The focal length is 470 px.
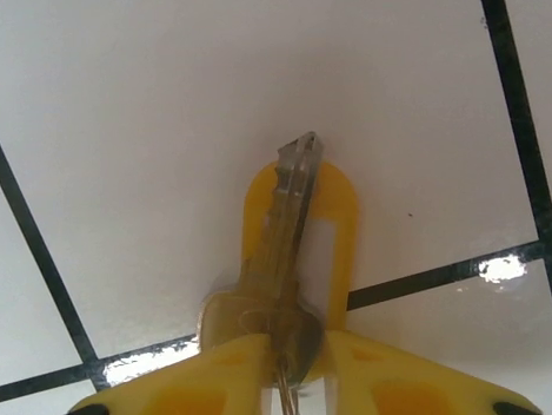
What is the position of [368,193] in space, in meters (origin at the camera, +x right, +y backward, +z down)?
(0.018, -0.089, -0.003)

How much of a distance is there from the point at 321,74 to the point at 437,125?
0.076 feet

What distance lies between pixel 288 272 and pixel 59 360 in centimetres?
5.8

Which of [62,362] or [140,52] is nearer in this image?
[140,52]

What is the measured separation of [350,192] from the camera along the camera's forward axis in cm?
8.9

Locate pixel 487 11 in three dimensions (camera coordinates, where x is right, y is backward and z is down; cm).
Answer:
(3.7, -7.8, -3.4)

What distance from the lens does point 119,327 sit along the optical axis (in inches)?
4.06

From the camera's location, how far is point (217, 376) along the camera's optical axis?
0.242ft

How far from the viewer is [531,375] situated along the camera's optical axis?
9.6 cm

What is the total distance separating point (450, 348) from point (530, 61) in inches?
2.29

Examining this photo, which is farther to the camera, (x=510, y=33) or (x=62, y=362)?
(x=62, y=362)

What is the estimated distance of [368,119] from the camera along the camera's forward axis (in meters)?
0.086

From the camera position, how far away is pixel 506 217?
0.088m

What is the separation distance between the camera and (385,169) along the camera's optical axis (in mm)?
88

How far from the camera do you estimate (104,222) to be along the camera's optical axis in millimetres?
97

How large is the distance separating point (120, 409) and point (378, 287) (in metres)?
0.052

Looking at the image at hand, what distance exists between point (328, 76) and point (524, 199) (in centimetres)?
4.4

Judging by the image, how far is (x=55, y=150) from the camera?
0.094m

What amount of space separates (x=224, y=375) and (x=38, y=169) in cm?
5.7

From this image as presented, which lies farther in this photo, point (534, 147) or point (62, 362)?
point (62, 362)

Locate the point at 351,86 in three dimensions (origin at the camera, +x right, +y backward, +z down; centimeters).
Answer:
(1.4, -8.4, -2.2)
